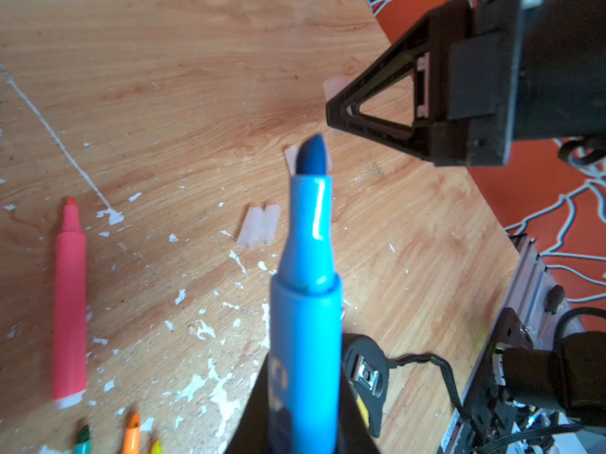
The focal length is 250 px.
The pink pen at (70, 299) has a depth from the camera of 16.0 cm.
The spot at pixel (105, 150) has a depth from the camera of 20.2 cm.
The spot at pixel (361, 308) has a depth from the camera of 28.4 cm.
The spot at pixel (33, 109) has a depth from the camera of 18.5 cm.
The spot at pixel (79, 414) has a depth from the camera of 15.7 cm.
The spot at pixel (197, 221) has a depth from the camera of 22.3 cm.
